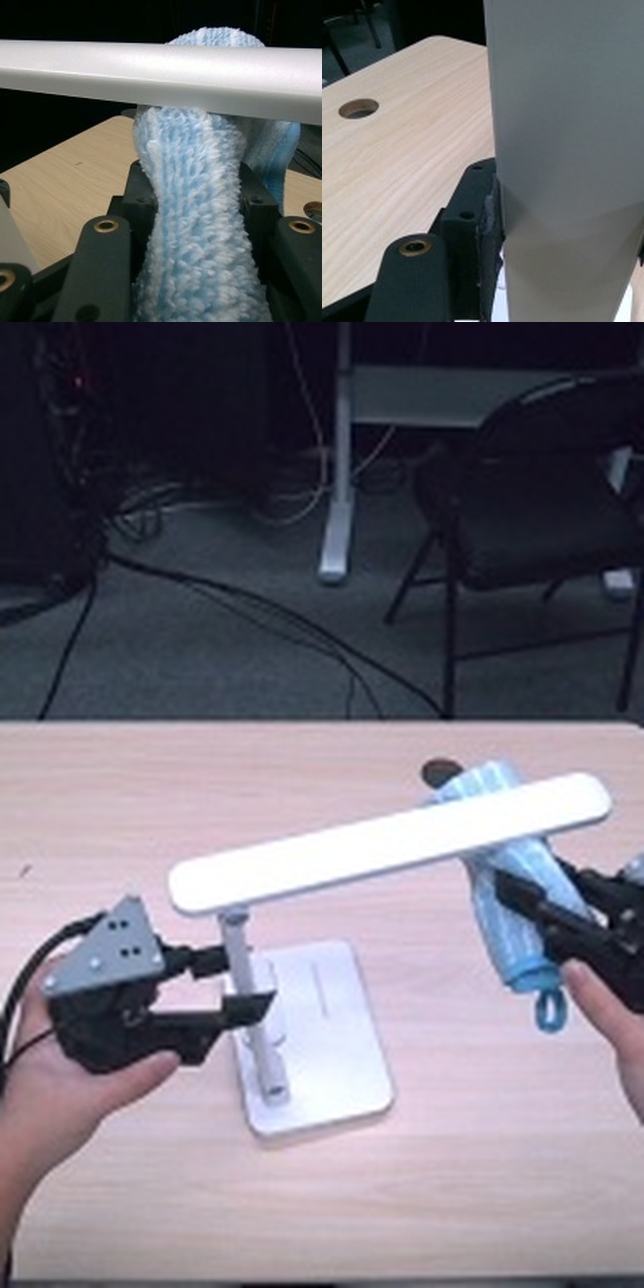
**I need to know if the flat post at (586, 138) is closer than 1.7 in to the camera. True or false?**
false

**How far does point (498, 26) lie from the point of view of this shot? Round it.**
roughly 3 in

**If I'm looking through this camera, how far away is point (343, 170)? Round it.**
roughly 16 in

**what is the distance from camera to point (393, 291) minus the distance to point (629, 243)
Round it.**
roughly -1 in

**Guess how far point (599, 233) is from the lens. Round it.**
roughly 3 in

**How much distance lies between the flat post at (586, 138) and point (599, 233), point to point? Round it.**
roughly 1 in

